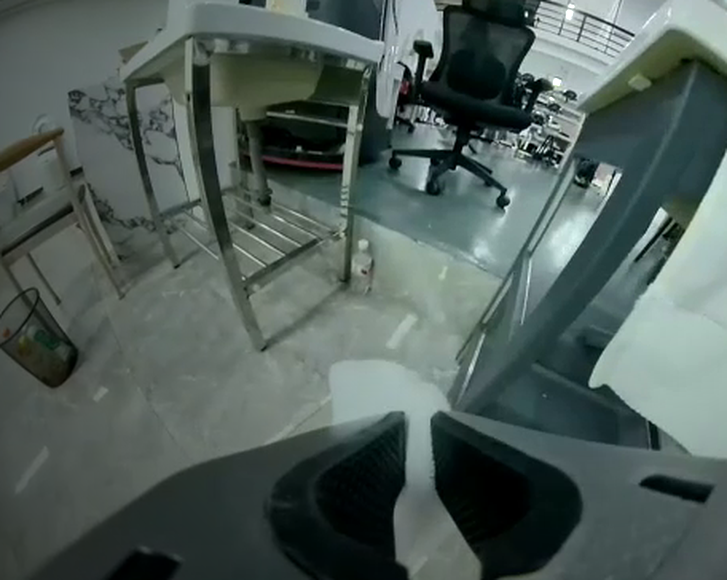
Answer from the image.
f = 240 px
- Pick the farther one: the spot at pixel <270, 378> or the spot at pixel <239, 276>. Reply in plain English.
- The more distant is the spot at pixel <270, 378>.
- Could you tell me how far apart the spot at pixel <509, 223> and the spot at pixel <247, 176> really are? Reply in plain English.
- roughly 1.201 metres
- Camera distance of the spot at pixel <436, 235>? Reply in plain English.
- I'd say 0.753 metres.
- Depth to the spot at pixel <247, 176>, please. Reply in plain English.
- About 1.045 metres from the camera.
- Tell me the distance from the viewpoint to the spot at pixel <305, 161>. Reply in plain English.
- About 0.972 metres.
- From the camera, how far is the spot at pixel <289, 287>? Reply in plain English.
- Estimated at 0.960 metres.
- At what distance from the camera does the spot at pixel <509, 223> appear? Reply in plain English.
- Maybe 0.902 metres.
